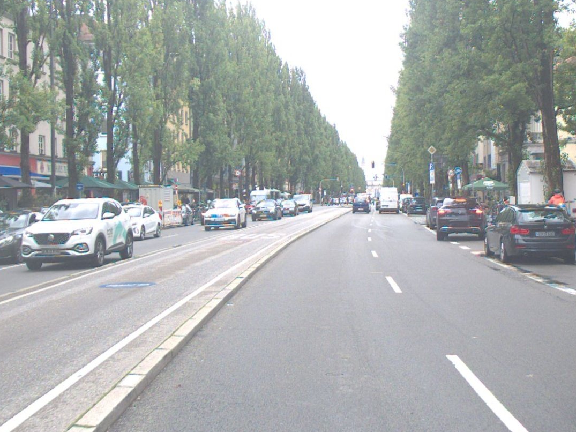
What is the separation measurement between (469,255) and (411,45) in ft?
191

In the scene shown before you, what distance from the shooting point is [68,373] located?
736 cm

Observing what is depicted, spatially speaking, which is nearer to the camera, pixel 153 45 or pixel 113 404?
pixel 113 404

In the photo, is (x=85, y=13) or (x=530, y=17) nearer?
(x=530, y=17)

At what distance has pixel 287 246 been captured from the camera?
26836mm

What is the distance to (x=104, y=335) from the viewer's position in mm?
9387

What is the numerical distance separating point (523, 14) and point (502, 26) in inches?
196

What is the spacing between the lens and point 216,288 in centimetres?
1397

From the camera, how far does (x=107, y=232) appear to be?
22284mm

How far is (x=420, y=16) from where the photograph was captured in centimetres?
7801

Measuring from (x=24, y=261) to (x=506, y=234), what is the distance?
1328cm

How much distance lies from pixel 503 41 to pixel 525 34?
3.99ft

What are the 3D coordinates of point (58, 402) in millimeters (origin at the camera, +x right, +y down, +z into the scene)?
(-1639, 1269, 6253)

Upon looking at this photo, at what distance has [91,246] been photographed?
21530 mm

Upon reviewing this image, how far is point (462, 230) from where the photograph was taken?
33.1 meters

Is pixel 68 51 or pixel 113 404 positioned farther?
pixel 68 51

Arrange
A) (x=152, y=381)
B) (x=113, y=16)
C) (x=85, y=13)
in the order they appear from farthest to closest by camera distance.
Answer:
1. (x=113, y=16)
2. (x=85, y=13)
3. (x=152, y=381)

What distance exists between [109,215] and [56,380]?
52.5ft

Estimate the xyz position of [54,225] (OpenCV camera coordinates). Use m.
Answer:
(-5.76, 0.22, 21.55)

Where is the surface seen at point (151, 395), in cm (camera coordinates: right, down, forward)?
(-108, 135, 691)

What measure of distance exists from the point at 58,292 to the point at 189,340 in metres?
5.70

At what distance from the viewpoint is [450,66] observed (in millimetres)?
42369

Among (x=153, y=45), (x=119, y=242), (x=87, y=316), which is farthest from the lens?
(x=153, y=45)
